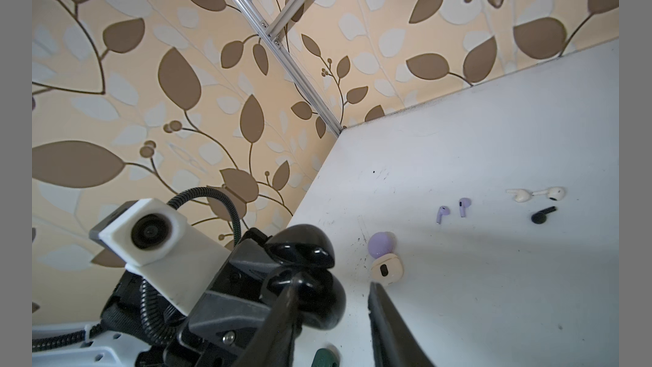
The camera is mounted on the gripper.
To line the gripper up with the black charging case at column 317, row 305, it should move 0.6 cm left and 0.9 cm down.
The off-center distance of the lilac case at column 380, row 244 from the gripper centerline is 9.4 cm right.
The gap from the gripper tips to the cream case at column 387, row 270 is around 28.4 cm.
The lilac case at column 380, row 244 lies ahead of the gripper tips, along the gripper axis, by 23.0 cm.
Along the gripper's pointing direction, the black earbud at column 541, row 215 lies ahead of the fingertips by 15.9 cm.
